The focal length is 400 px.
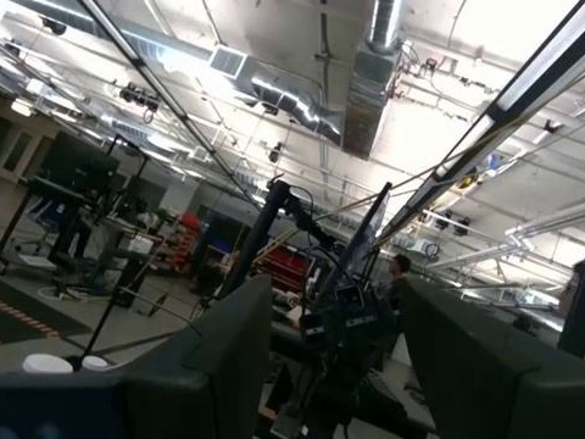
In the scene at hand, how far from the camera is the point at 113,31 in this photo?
12.861 feet

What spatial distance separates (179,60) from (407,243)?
10.874 feet

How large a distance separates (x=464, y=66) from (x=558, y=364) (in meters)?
3.171

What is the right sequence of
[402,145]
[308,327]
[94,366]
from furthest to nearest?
1. [402,145]
2. [308,327]
3. [94,366]

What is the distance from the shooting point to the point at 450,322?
76 mm

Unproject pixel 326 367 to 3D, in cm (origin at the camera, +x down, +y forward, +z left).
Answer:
(26.0, 69.0, -5.9)

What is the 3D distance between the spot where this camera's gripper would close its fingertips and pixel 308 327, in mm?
554

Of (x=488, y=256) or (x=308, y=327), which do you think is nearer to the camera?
(x=308, y=327)

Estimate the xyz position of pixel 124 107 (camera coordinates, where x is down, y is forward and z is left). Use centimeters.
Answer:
(-143.2, 510.9, 214.8)

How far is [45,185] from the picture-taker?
12.525 feet

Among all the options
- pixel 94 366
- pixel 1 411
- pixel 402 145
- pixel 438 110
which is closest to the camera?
pixel 1 411

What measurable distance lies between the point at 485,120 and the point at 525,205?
177.0 cm

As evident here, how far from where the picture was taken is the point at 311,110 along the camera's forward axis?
12.320ft

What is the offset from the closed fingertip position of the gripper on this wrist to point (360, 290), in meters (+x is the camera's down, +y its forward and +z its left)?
(0.091, 0.503, -0.093)

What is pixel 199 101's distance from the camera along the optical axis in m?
5.038

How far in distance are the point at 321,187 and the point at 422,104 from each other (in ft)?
6.966

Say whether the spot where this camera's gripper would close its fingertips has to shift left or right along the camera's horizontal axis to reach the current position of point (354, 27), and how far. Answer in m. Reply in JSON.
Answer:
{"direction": "right", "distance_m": 0.438}

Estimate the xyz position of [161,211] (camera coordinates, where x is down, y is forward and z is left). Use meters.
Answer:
(-0.094, 4.723, 1.553)

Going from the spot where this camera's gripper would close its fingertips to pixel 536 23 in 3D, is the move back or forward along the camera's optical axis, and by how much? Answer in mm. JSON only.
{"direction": "forward", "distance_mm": 2130}

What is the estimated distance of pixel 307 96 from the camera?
374.0 centimetres

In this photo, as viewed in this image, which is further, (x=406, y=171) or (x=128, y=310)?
(x=406, y=171)

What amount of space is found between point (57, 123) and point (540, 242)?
234.46 inches

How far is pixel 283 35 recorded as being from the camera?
10.877ft

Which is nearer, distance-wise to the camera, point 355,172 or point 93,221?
point 93,221

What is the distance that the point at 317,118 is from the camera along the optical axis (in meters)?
3.792

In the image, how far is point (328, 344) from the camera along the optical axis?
0.637 metres

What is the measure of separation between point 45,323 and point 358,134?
116.17 inches
